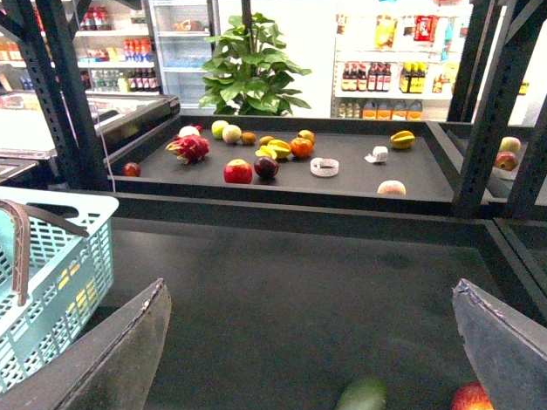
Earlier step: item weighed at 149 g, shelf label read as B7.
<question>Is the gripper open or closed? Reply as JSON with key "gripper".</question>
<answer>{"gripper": "open"}</answer>
<question>What distance is pixel (58, 113) from the camera at? A rough figure will do. Don't use digits.</question>
<answer>Nine hundred twenty millimetres.</answer>
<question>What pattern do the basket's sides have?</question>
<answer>A grid of small holes</answer>
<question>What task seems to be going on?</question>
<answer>Picking up fruit in a shop</answer>
<question>Distance from camera to the basket at (49, 283): does it exceed 600 millimetres? Reply YES or NO.</question>
<answer>NO.</answer>
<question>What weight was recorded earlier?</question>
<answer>149 g</answer>
